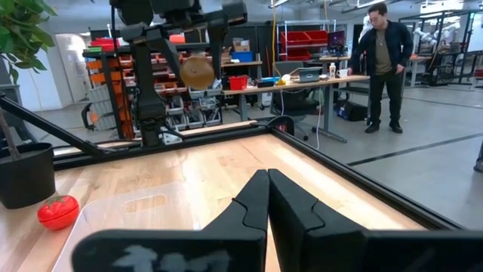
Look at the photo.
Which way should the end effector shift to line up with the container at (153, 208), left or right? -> I'm going with left.
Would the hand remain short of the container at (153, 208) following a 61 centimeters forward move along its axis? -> no
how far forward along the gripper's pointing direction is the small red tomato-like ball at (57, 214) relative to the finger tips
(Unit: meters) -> Roughly 0.216 meters ahead of the tips.
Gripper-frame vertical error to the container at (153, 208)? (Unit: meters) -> The up/down move of the end effector in its own frame that lines it up with the container at (153, 208) is 0.218 meters down.
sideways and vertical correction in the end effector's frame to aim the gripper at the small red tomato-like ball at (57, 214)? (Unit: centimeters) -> It's 30.2 centimeters to the left and 19.2 centimeters down.
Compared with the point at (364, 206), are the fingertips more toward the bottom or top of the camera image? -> The fingertips are nearer the top of the camera image than the point at (364, 206).
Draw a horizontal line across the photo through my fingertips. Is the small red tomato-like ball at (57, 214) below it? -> Yes.
